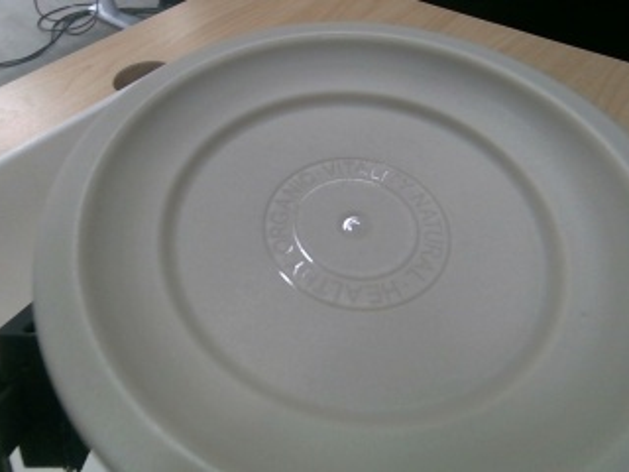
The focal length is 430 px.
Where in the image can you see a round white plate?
(366, 244)

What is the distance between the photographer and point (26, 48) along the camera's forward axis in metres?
1.571

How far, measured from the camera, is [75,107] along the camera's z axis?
309 mm

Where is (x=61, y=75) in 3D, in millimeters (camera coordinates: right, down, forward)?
(-207, -131, 337)

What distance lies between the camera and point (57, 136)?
14.4cm

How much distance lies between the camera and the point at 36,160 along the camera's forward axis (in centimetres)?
14.1

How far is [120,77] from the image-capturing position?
0.334 metres

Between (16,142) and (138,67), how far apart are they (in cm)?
11.3

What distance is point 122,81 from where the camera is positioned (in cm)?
33.0

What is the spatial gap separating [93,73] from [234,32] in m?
0.126

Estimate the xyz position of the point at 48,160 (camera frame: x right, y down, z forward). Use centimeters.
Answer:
(-9.4, -2.7, 14.4)

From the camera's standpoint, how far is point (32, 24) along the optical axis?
1.687 meters

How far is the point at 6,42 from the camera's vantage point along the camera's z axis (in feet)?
5.267
